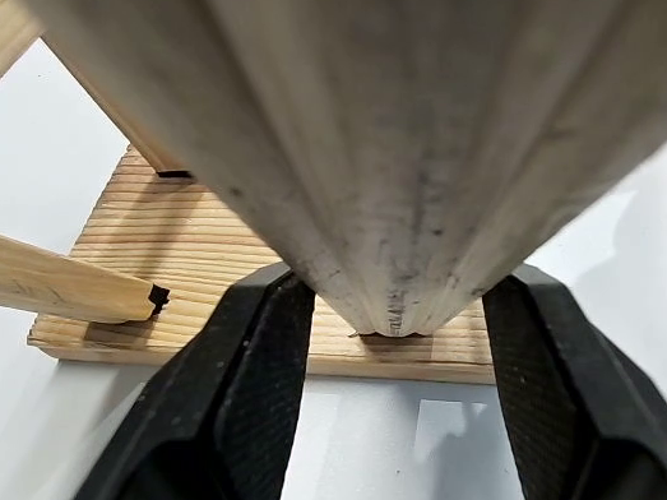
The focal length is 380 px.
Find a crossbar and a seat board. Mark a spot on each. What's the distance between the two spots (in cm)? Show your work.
Crossbar: at (43, 277), depth ~ 13.0 cm
Seat board: at (184, 228), depth ~ 19.9 cm
Offset in the image plane ~ 2.1 cm
Depth offset = 19.9 - 13.0 = 6.9 cm
Straight-line distance = sqrt(offset in the image plane**2 + depth offset**2) = sqrt(2.1**2 + 6.9**2) = 7.2 cm
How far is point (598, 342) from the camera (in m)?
0.062
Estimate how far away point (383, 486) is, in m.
0.156
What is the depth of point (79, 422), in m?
0.187
